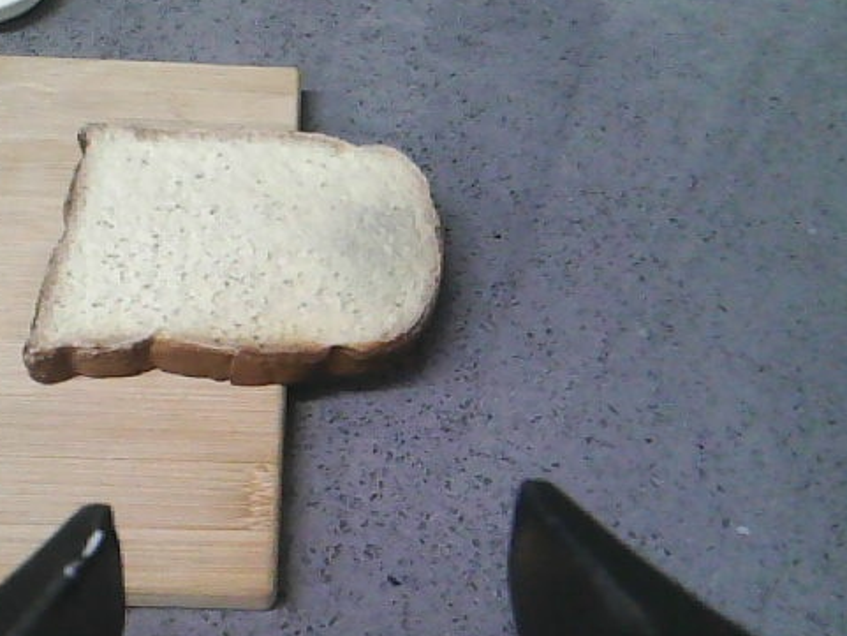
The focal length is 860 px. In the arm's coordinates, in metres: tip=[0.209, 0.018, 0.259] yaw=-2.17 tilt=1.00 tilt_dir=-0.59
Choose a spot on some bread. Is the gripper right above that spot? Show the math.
Bread: at (250, 258)
Going straight down, the gripper lands: below the image
Error right in the image ≈ -0.025 m
Error up in the image ≈ 0.157 m
Image right, in the arm's axes = (cos(yaw), sin(yaw)) = (cos(-2.17), sin(-2.17)) = (-0.564, -0.826)
Image up, in the arm's axes = (-sin(yaw), cos(yaw)) = (0.826, -0.564)
Move = error right · image right + error up · image up = -0.025 · (-0.564, -0.826) + 0.157 · (0.826, -0.564) = (0.144, -0.068) m
New position = tip + move = (0.209, 0.018) + (0.144, -0.068) = (0.353, -0.050) m
Length of the move = √(0.144² + (-0.068)²) = 0.159 m
Lined up (within 0.02 m)? 0.159 ≥ 0.02, so no
